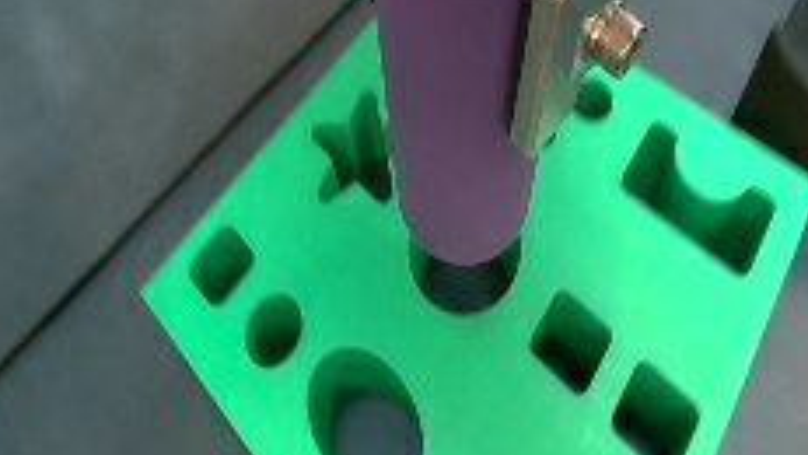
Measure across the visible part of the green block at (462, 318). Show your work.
Actual span ≈ 24.0 cm
Endpoints: (209, 217), (725, 424)
Apparent span = √((725 − 209)² + (424 − 217)²) = 556 px
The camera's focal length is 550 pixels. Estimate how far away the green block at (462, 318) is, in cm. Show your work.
Depth = focal length × actual span ÷ apparent span = 550 × 24.0 ÷ 556 = 23.7 cm
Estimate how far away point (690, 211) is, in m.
0.265
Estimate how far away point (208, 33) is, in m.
0.349
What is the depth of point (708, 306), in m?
0.232
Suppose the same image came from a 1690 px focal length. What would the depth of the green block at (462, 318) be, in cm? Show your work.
Depth = focal length × actual span ÷ apparent span = 1690 × 24.0 ÷ 556 = 72.9 cm
